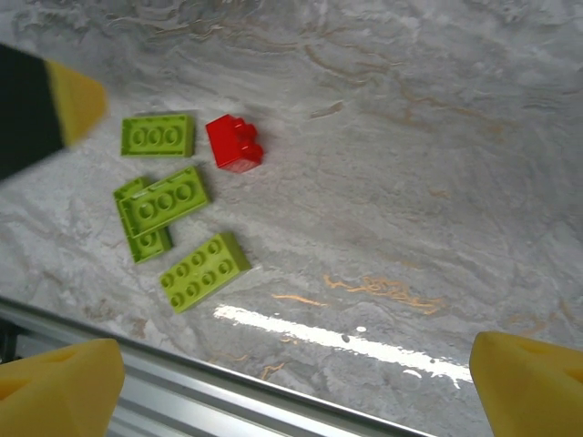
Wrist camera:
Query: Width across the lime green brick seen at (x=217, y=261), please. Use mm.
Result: 31 millimetres
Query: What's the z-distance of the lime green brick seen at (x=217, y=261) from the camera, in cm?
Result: 24.9 centimetres
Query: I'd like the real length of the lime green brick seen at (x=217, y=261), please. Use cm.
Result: 6.7 centimetres
